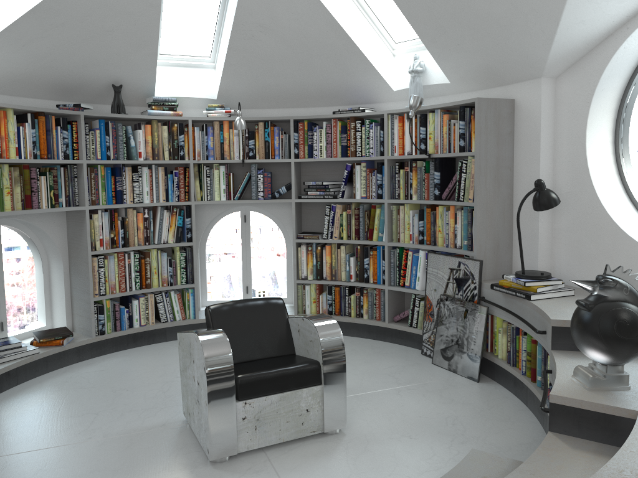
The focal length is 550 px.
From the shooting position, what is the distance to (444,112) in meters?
4.42

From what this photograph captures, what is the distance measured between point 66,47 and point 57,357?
2412 mm

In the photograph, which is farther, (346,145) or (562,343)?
(346,145)

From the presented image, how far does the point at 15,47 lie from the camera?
3912 millimetres

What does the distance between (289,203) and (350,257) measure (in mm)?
899

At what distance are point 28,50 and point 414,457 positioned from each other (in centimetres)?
377

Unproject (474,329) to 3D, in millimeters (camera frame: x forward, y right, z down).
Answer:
(4043, 1138, 785)

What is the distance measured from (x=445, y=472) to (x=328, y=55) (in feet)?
11.1

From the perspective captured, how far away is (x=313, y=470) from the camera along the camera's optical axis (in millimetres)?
2827

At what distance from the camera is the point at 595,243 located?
3698 mm

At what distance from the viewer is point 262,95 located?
5.30 meters

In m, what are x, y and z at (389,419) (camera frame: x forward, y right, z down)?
(3.41, 0.43, 1.21)

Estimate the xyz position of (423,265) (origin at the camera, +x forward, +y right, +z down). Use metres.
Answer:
(4.67, 0.88, 0.36)

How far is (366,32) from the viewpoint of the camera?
15.2 ft

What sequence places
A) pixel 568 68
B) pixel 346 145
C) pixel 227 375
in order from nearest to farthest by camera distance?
pixel 227 375
pixel 568 68
pixel 346 145

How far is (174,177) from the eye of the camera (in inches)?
199

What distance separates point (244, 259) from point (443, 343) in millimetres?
2302

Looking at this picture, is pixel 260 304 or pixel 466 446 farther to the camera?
pixel 260 304

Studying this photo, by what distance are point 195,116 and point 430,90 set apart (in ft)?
7.38

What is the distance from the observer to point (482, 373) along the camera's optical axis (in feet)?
13.6

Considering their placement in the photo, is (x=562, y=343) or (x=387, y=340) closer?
(x=562, y=343)

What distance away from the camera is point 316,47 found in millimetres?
4703

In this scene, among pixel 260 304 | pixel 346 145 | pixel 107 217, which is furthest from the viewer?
pixel 346 145
